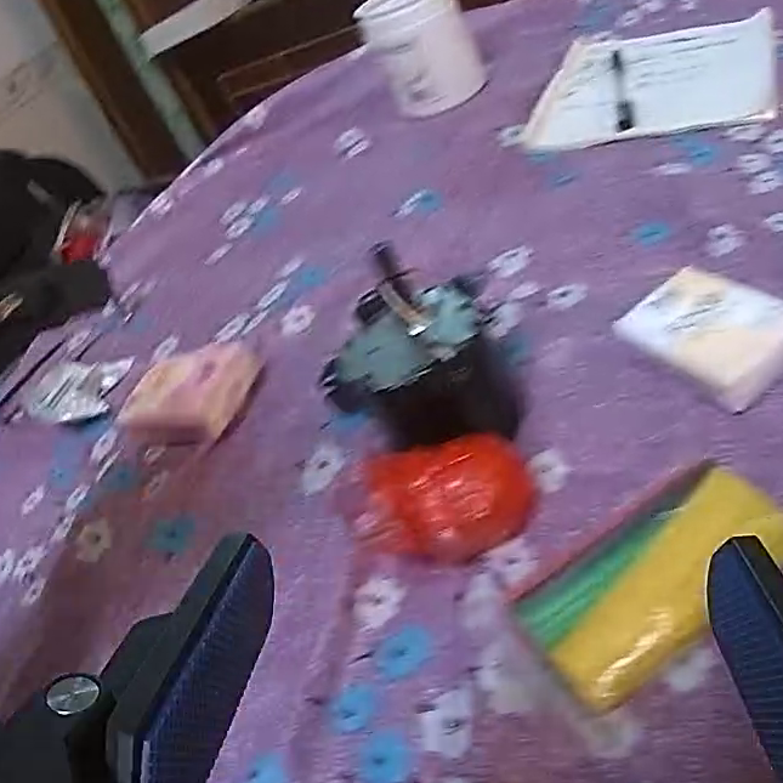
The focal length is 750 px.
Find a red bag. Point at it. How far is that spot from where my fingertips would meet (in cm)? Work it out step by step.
Where the fingertips would meet: at (492, 551), depth ≈ 12.9 cm
Red bag: at (452, 498), depth ≈ 24.7 cm
Ahead = object depth - fingertip depth = 24.7 - 12.9 = 11.8 cm
Right of the fingertips ≈ -1.2 cm
Down from the fingertips ≈ 1.5 cm
Distance = √(ahead² + right² + down²) = √(11.8² + (-1.2)² + 1.5²) = 12.0 cm
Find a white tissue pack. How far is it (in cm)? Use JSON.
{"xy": [713, 334], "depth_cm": 27.4}
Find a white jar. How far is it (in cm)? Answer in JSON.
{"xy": [421, 55], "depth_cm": 58.7}
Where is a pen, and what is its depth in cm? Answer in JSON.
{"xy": [622, 92], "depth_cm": 50.8}
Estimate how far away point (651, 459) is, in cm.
26.3
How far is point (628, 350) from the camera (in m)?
0.31
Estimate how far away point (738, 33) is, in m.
0.53
